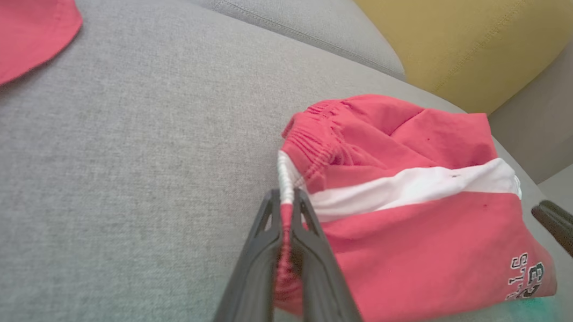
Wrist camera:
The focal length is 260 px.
- camera range to the point at x=379, y=306: 0.123 m
- garment pixel: x=413, y=229
- depth reading for the yellow cushion at x=450, y=30: 0.676 m
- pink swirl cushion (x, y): Not in view
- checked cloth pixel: No checked cloth visible
